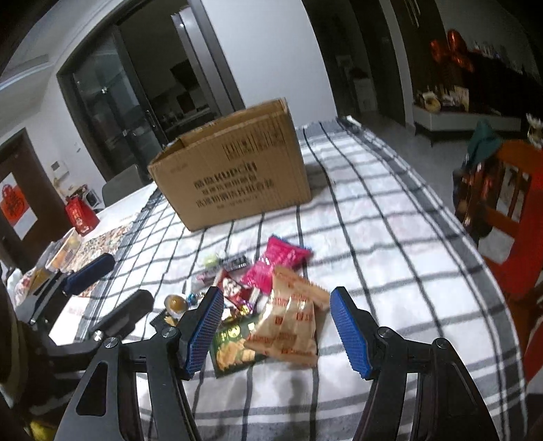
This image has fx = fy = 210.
So which is further, the tan snack bag located at (294, 322) or the checked tablecloth located at (395, 236)? Answer in a sentence.
Answer:
For the tan snack bag located at (294, 322) versus the checked tablecloth located at (395, 236), the deeper object is the checked tablecloth.
Need depth of the spot at (164, 86) from the camera. Answer in a sentence.
Answer:
The spot at (164, 86) lies at roughly 283.5 cm from the camera.
farther from camera: the spot at (312, 323) or the spot at (338, 66)? Answer in a sentence.
Answer:
For the spot at (312, 323) versus the spot at (338, 66), the deeper object is the spot at (338, 66).
what is distance of the spot at (149, 277) to the camera
Answer in a sentence.
Answer:
Measured from the camera, the spot at (149, 277) is 32.6 cm away.
How far is the checked tablecloth located at (395, 236) to the tan snack bag located at (294, 322)? Answer in a sentence.
Answer:
The estimated distance from the tan snack bag located at (294, 322) to the checked tablecloth located at (395, 236) is 16.2 cm.
